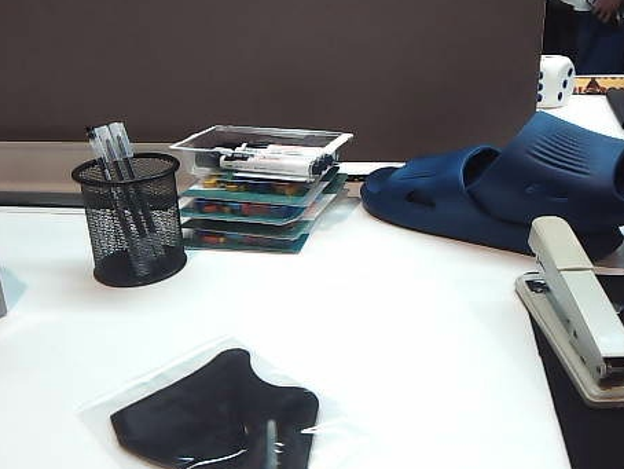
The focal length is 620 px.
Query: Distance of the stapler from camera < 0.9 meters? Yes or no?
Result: Yes
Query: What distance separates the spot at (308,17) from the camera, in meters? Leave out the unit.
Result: 0.724
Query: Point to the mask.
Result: (217,413)
